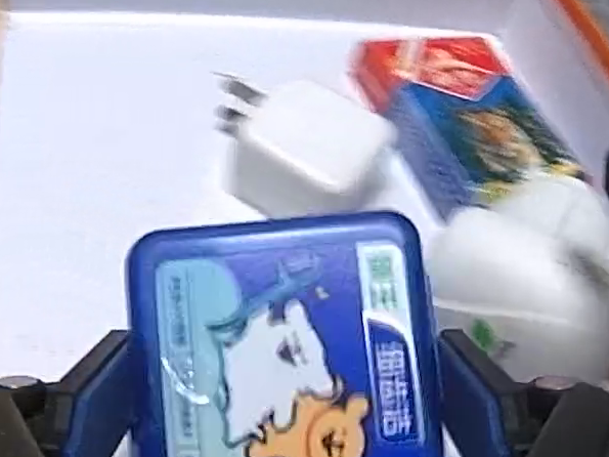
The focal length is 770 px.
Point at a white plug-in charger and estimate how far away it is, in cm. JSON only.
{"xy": [310, 150], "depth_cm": 22.7}
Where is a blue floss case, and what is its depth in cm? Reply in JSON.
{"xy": [288, 437], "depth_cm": 12.5}
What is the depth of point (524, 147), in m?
0.264
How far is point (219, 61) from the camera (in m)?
0.290
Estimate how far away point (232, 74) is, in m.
0.287
